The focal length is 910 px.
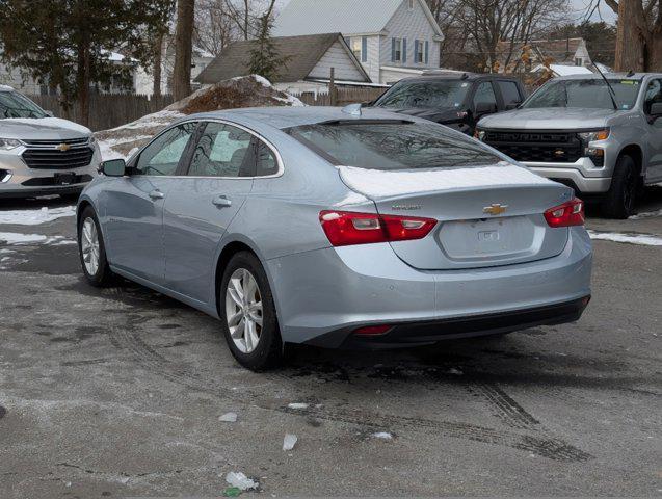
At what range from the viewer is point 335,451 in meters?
4.14

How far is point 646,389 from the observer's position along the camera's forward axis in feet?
16.6

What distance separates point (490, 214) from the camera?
15.7 feet

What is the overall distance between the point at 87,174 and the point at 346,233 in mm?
10043

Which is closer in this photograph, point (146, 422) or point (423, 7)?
point (146, 422)

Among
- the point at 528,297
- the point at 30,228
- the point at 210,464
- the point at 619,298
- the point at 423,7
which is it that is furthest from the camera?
the point at 423,7

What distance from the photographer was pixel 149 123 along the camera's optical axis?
21.6 meters

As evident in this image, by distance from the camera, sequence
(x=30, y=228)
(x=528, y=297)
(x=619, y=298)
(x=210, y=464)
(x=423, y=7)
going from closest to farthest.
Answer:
(x=210, y=464) < (x=528, y=297) < (x=619, y=298) < (x=30, y=228) < (x=423, y=7)

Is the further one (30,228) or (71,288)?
(30,228)

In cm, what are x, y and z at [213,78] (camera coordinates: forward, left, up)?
(5503, 710, 1033)

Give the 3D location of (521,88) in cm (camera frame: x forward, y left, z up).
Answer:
(1650, -345, 291)

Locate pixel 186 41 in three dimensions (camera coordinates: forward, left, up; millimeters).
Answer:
(24875, 3947, 5693)

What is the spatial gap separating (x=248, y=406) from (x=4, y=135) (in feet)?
31.5

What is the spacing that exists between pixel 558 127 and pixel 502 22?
54.9 m

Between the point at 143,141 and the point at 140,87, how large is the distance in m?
47.9

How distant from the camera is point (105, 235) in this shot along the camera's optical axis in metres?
7.32

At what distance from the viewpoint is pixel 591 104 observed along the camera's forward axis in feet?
41.4

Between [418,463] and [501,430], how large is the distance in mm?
585

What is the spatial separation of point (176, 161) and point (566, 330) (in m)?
2.98

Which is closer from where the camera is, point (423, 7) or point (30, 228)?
point (30, 228)

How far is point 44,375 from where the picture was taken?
17.3ft

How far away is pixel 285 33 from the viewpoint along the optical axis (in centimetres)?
5906

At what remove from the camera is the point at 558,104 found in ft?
42.4
